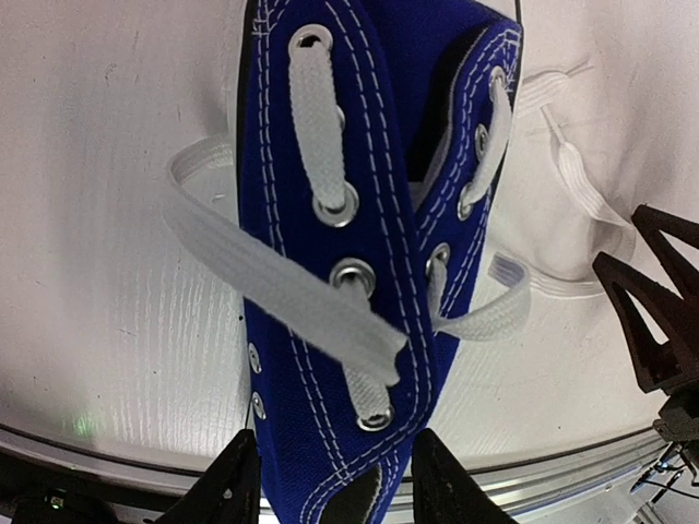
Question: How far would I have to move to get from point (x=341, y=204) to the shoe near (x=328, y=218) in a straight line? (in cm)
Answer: 0.4 cm

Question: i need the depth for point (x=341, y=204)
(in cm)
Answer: 7.1 cm

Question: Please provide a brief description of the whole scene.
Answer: A blue fabric shoe with white stitching and metal eyelets lies on a pale surface. Its white lace is partly threaded, with loose lengths extending to both sides. Dark gripper fingers are visible at the bottom and right edges of the photo.

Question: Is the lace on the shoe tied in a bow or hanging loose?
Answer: The lace is hanging loose.

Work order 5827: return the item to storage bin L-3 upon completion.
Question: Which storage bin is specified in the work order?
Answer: Storage bin L-3

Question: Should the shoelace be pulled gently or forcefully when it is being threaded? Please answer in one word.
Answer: Gently

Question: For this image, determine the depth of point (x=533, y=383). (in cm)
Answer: 19.6 cm

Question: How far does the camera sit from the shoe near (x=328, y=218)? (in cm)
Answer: 7.3 cm

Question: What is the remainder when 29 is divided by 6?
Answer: The remainder is 5.

